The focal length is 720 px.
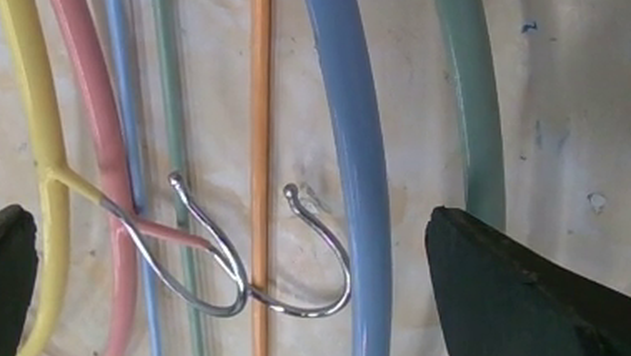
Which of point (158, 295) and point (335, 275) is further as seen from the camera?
point (158, 295)

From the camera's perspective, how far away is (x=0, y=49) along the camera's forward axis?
26.2 centimetres

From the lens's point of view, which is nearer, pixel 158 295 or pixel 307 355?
pixel 307 355

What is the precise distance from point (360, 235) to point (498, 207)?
30 millimetres

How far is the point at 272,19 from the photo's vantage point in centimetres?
19.1

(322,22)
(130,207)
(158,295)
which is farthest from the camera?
(158,295)

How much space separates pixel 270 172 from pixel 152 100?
0.047 m

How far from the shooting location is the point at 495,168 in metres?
0.157

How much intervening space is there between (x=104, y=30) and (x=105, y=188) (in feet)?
0.180

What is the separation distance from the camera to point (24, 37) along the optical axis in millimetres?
204

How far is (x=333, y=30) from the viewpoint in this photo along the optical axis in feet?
0.467

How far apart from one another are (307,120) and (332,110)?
0.054 metres

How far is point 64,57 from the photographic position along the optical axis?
0.806ft

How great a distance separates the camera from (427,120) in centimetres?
18.4

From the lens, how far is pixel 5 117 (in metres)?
0.285

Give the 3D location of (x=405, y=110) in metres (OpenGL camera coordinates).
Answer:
(0.023, 0.017, -0.186)

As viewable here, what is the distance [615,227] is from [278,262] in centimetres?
10.9

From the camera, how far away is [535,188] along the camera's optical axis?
0.180 m

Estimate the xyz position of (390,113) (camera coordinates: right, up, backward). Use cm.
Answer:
(1.9, 1.7, -18.9)

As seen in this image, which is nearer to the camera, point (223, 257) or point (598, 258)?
point (598, 258)

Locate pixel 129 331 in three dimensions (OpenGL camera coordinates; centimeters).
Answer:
(-8.3, -6.8, -32.1)

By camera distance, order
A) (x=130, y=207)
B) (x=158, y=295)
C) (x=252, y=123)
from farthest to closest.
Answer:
(x=158, y=295) → (x=130, y=207) → (x=252, y=123)

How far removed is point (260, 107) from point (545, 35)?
0.083 metres
